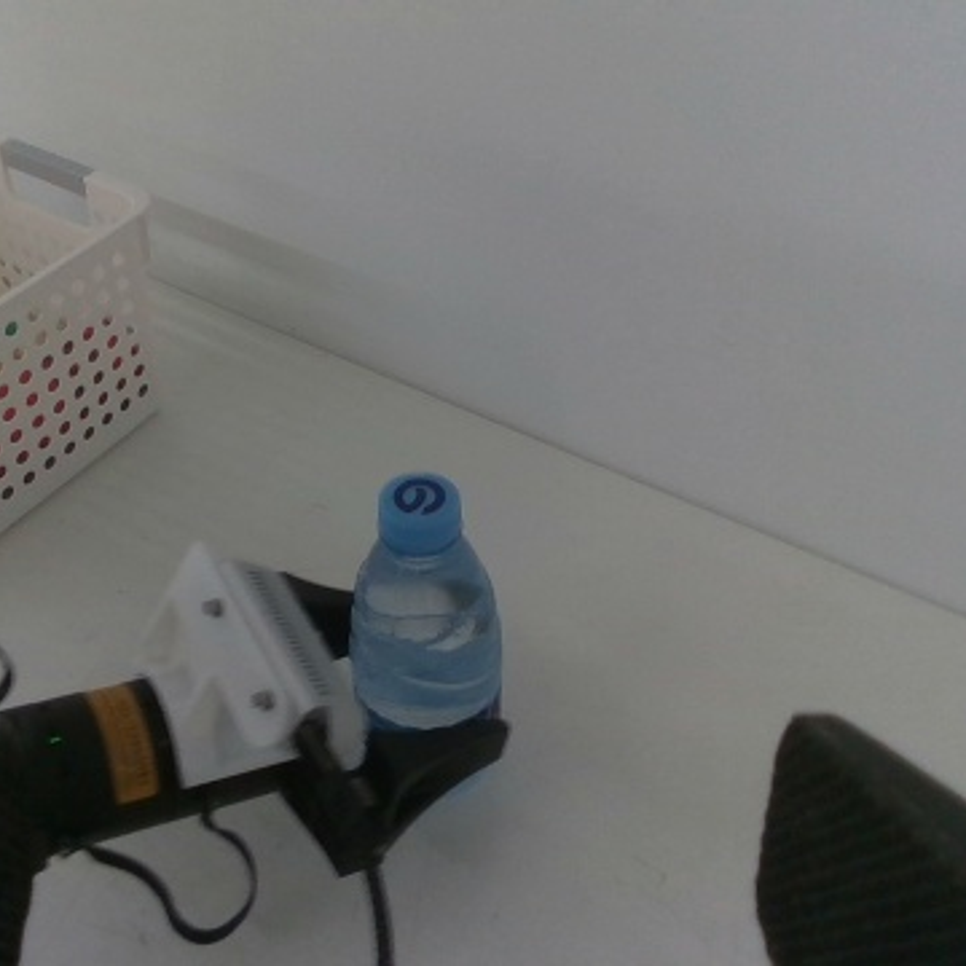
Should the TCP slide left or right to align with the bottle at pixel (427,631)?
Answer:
right
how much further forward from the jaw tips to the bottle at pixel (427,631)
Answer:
about 31.6 cm
